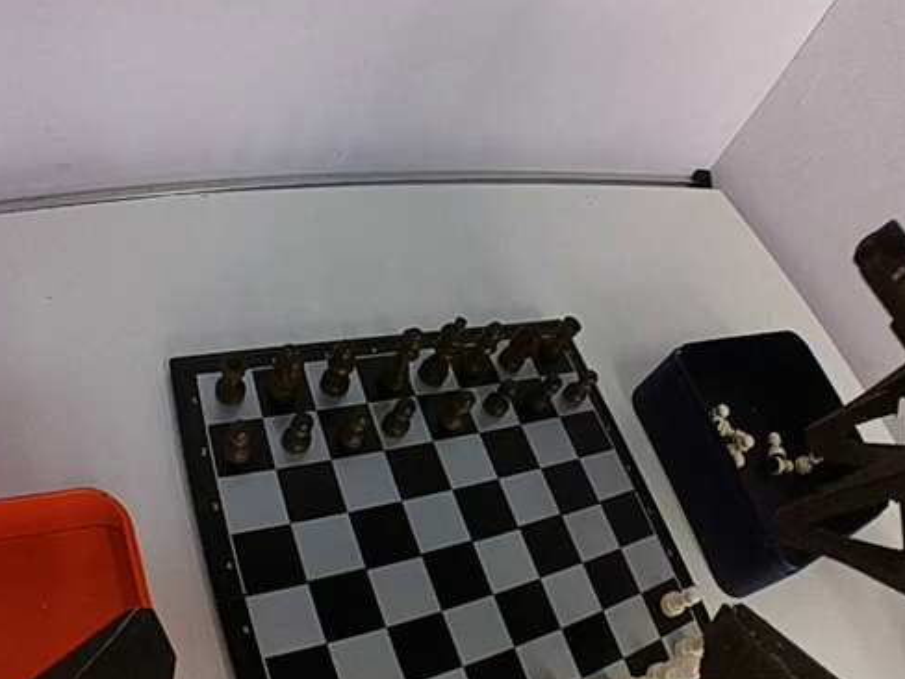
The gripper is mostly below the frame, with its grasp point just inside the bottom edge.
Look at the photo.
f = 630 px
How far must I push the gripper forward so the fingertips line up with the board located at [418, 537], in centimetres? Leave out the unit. 18.8
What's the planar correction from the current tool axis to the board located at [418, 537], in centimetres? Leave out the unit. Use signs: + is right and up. (-0.9, -15.3)
